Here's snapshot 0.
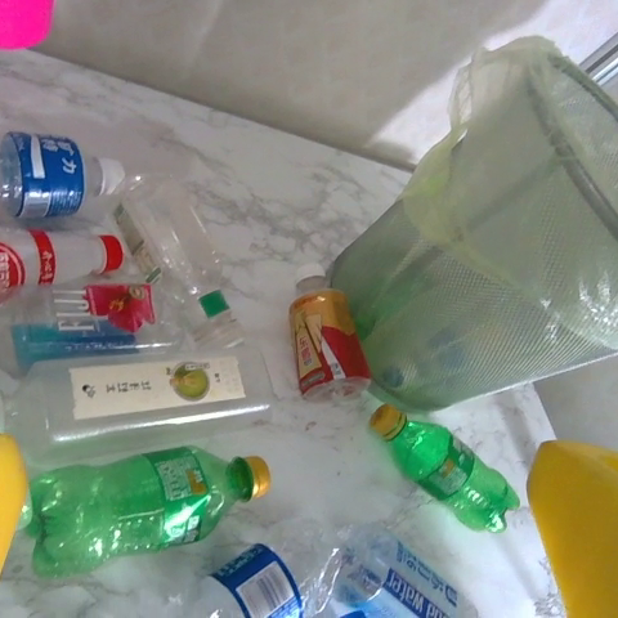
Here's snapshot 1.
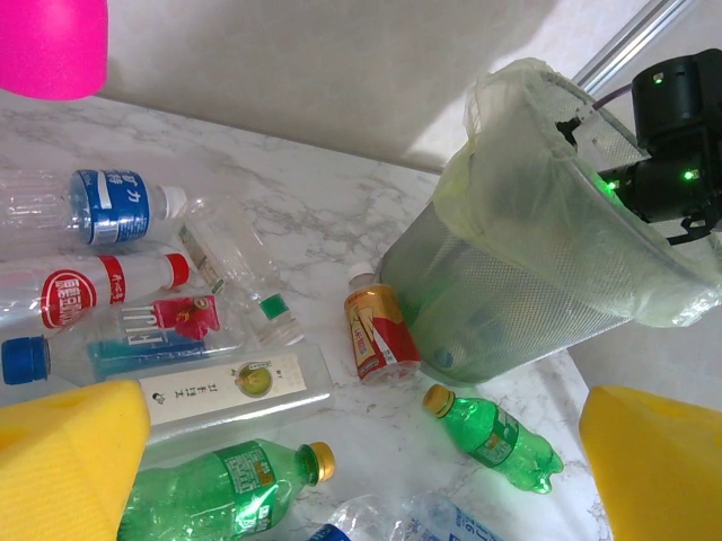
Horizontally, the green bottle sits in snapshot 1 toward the right.
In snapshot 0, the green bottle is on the right.
